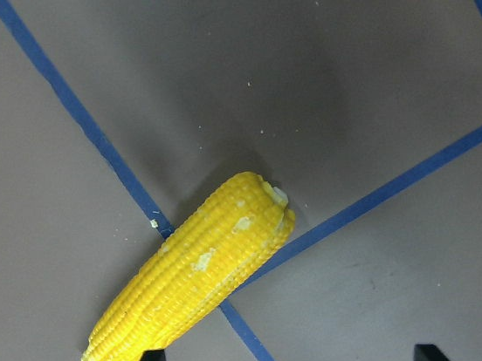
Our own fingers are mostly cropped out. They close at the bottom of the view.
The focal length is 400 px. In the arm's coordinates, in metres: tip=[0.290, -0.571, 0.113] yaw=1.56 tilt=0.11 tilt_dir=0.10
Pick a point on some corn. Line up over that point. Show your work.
Corn: at (244, 221)
Where the gripper would land: (272, 257)
Error right in the picture ~ -0.016 m
Error up in the picture ~ 0.038 m
Picture right, in the arm's axes = (cos(yaw), sin(yaw)) = (cos(1.56), sin(1.56)) = (0.011, 1.000)
Picture up, in the arm's axes = (-sin(yaw), cos(yaw)) = (-1.000, 0.011)
Move = error right * picture right + error up * picture up = -0.016 * (0.011, 1.000) + 0.038 * (-1.000, 0.011) = (-0.038, -0.016) m
Goal = tip + move = (0.290, -0.571) + (-0.038, -0.016) = (0.252, -0.587) m
Distance to move = sqrt((-0.038)**2 + (-0.016)**2) = 0.041 m
Lined up to begin with (within 0.02 m)? 0.041 >= 0.02, so no
